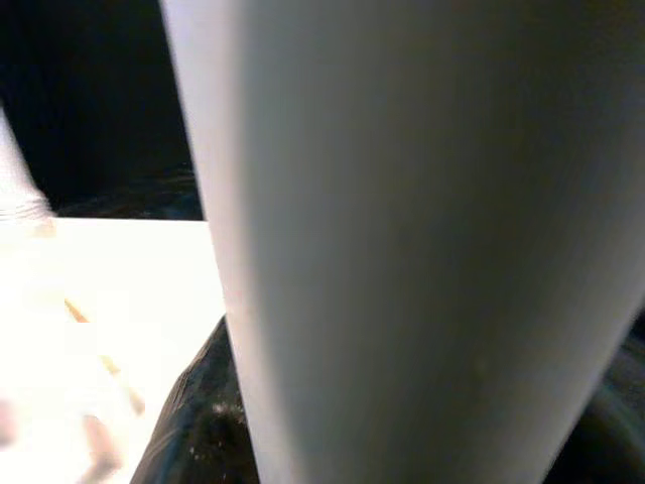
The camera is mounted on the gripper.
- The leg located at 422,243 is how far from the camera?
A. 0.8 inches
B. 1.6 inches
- B. 1.6 inches
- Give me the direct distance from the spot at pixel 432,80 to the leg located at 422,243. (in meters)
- 0.015 meters.
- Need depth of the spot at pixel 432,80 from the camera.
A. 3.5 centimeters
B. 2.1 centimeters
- A. 3.5 centimeters
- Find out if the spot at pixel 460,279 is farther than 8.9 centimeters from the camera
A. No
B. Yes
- A. No
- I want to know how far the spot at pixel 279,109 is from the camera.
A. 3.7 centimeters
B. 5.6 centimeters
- A. 3.7 centimeters
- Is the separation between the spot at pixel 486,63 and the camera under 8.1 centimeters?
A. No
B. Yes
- B. Yes
